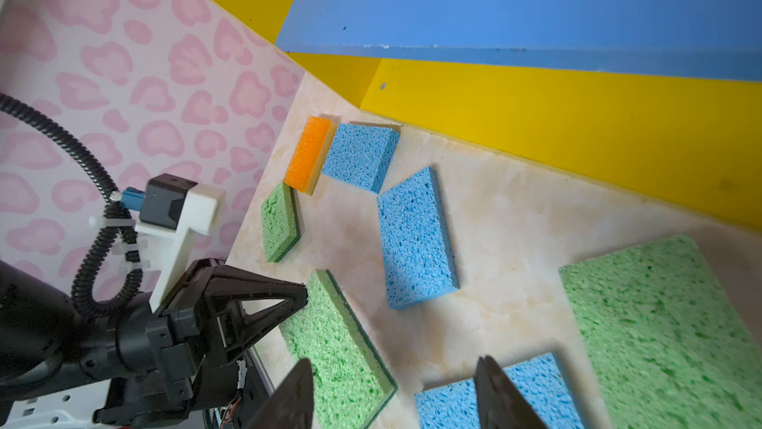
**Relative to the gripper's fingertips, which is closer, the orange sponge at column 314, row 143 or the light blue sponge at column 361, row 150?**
light blue sponge

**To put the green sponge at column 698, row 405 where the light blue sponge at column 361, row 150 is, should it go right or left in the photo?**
left

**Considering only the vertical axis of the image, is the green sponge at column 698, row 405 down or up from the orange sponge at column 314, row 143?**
down

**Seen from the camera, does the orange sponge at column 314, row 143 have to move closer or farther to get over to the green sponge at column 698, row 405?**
closer

